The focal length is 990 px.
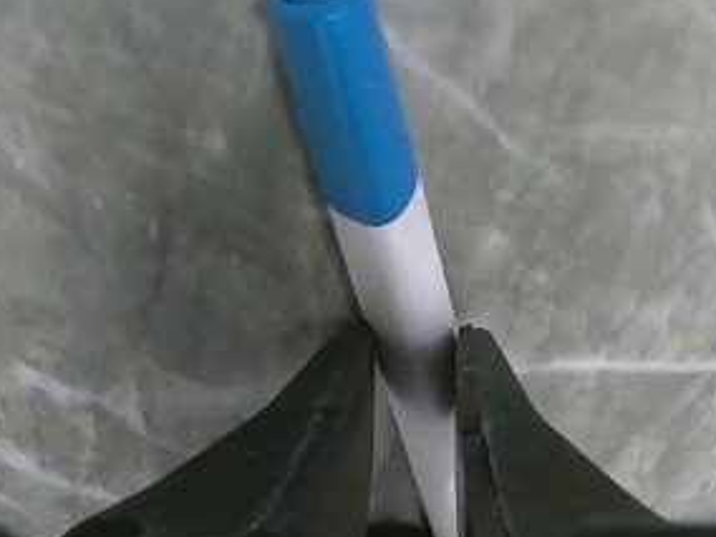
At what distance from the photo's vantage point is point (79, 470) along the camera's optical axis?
0.518 ft

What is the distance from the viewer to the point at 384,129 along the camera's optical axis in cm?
12.4

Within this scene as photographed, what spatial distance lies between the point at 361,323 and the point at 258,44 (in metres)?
0.046

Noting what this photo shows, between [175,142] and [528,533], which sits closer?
[528,533]

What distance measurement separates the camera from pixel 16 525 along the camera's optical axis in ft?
0.532

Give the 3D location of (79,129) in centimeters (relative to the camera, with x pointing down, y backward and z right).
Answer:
(-1.7, -12.4, -3.4)

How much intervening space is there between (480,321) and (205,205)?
49mm

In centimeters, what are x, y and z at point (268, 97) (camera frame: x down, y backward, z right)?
(-2.2, -12.7, -1.1)

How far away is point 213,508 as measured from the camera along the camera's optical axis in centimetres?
8.2

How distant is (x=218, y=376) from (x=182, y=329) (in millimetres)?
11

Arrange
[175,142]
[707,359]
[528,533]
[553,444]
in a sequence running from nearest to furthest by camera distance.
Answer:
[528,533] < [553,444] < [175,142] < [707,359]

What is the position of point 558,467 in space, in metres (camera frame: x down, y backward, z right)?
(0.018, -0.090, 0.018)

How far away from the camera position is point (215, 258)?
140 millimetres

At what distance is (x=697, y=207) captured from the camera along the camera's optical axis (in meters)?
0.152

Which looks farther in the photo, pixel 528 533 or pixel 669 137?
pixel 669 137

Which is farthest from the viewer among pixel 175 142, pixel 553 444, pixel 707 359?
pixel 707 359

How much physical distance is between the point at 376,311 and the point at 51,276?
4.4 cm

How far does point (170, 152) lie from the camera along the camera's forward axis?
0.129m

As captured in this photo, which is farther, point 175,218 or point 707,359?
point 707,359

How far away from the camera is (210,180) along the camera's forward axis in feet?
0.434

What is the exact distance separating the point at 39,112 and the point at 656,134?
0.085 m

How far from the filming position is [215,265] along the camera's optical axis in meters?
0.140
